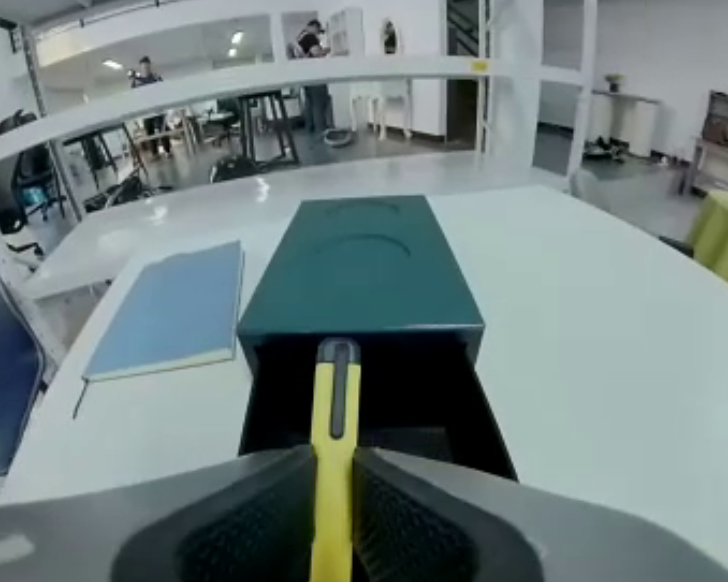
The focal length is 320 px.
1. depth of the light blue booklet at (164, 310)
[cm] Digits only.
30.8
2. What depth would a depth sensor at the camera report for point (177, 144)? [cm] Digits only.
431.9
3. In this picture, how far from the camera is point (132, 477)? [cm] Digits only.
16.4
